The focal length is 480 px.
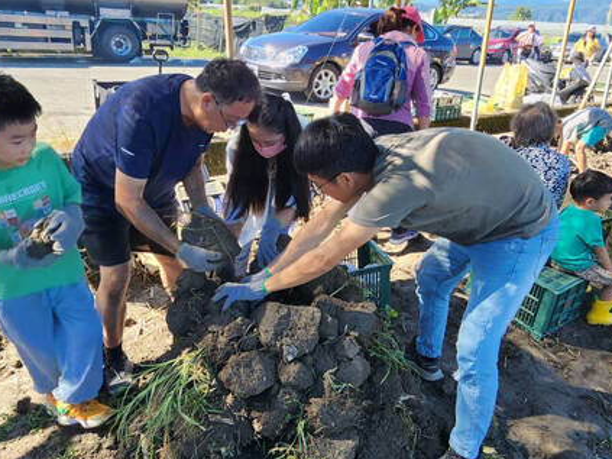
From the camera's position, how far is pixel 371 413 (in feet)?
6.65

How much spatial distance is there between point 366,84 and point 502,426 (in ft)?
7.49

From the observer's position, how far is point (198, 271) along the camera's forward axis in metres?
2.26

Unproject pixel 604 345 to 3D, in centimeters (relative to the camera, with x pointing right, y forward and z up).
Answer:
(197, 314, -76)

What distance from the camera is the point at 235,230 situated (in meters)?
2.79

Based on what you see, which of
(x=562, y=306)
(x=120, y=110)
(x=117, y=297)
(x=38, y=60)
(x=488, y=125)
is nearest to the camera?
(x=120, y=110)

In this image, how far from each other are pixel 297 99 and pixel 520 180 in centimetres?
807

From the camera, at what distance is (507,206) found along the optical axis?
1801mm

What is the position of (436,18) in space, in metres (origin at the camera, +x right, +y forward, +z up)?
(6.22, 22.81, 10.10)

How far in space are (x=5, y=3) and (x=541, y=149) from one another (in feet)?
48.8

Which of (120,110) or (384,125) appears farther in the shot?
(384,125)

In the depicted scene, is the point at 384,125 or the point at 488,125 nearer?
the point at 384,125

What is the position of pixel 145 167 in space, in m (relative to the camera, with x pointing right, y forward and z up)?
(-0.67, 1.99, 0.26)

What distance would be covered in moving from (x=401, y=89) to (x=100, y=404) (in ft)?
8.83

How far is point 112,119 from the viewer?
2.07 metres

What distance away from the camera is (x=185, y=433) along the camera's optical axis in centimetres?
178

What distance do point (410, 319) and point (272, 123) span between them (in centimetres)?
175

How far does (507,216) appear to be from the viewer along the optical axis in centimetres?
182

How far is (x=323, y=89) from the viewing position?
29.0 feet

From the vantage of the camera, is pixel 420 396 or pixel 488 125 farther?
pixel 488 125

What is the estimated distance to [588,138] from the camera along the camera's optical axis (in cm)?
492

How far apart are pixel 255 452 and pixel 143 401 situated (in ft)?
1.80

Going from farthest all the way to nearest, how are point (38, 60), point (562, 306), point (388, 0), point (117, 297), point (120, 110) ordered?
point (388, 0)
point (38, 60)
point (562, 306)
point (117, 297)
point (120, 110)
